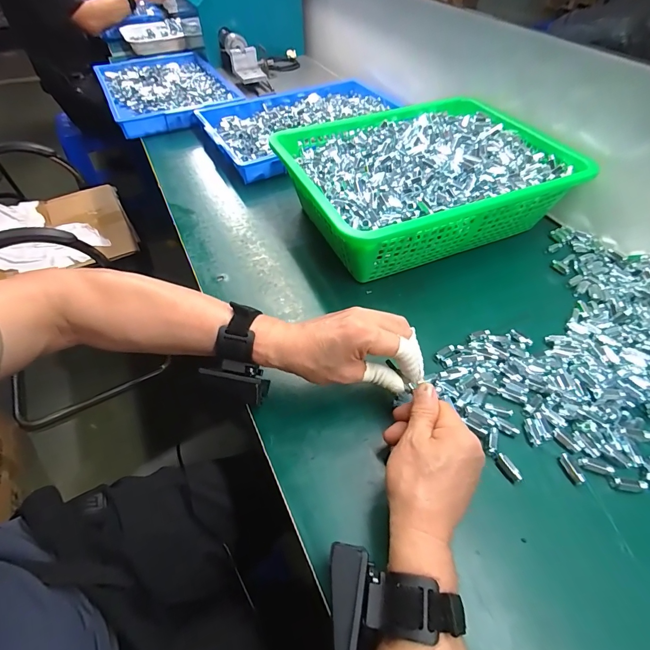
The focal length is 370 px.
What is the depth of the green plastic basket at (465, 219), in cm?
58.1
